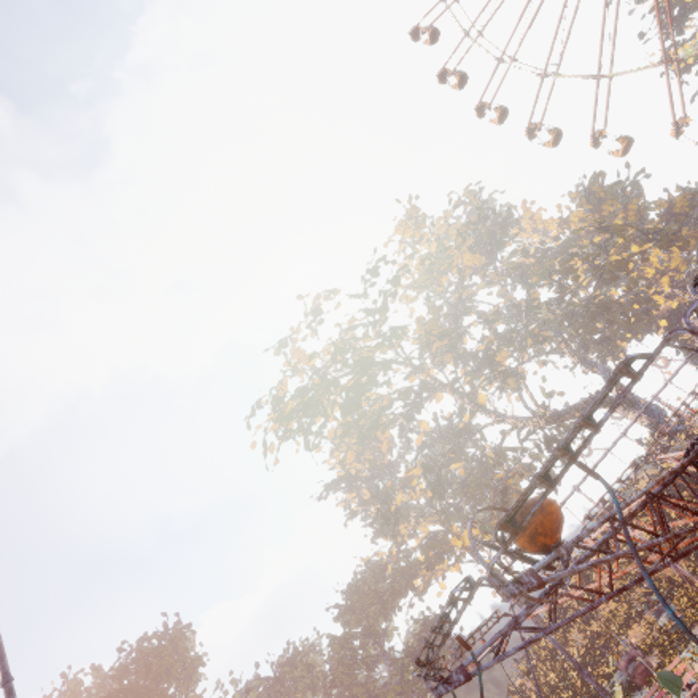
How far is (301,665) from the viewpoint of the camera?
62564 millimetres

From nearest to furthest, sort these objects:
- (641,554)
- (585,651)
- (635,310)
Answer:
(641,554) < (585,651) < (635,310)

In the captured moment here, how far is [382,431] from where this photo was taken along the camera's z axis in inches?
1557

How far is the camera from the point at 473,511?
60.6 metres

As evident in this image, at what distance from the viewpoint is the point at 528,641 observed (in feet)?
22.1

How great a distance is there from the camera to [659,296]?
5720cm

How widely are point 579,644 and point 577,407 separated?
47.9 ft

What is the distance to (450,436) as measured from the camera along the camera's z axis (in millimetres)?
61439

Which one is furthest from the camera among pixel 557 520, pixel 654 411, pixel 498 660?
pixel 654 411

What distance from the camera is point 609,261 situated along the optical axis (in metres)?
43.3

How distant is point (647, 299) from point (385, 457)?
33.8 m

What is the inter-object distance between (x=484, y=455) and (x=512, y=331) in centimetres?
2948

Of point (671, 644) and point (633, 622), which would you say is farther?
point (633, 622)

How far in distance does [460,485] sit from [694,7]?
7139cm

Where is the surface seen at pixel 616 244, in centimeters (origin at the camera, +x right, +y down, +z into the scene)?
(2048, -858, 4165)

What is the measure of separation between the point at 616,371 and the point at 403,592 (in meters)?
61.1

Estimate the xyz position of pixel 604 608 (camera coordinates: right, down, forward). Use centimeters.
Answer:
(1564, 1579, 3629)

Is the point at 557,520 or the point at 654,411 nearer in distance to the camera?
the point at 557,520

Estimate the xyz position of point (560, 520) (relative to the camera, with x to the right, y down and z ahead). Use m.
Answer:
(1.92, 1.54, 5.26)

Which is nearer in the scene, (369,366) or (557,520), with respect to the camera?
(557,520)

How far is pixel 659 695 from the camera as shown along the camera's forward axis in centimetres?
1054

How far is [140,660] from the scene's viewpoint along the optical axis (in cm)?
5252

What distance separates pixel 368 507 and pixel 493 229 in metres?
37.3
